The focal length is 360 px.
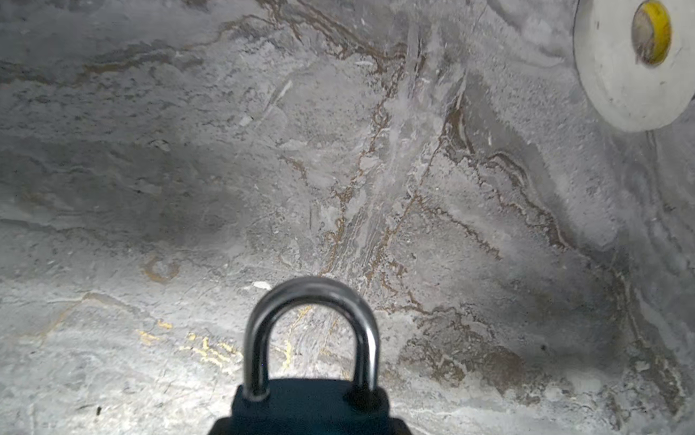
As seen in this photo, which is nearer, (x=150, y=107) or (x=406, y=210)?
(x=150, y=107)

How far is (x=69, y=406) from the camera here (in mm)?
145

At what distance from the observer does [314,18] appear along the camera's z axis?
0.617 ft

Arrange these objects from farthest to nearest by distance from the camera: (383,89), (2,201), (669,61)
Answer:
(669,61) → (383,89) → (2,201)

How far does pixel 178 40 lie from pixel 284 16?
5.3 centimetres

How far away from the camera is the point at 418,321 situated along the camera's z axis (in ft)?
0.712

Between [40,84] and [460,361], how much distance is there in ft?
0.844

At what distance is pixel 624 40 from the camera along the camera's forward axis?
0.868ft

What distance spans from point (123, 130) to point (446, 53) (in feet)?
0.586

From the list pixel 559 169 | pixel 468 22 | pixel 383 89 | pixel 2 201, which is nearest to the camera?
pixel 2 201

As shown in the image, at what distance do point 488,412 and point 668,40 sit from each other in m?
0.274

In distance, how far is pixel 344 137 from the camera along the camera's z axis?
196 mm

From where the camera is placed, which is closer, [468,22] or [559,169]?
[468,22]

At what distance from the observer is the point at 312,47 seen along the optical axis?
188 millimetres

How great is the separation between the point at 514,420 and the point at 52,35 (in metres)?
0.327

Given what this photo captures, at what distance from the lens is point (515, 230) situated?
0.245m

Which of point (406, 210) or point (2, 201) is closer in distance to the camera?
point (2, 201)

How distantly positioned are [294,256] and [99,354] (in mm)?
100

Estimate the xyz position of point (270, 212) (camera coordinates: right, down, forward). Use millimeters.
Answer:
(-41, -2, 181)

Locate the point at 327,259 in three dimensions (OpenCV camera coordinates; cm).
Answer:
(-1.2, 2.2, 19.3)

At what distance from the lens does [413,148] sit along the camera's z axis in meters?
0.213

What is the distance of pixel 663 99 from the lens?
28.2cm

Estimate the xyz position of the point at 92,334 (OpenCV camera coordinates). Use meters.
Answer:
(-0.116, 0.049, 0.149)
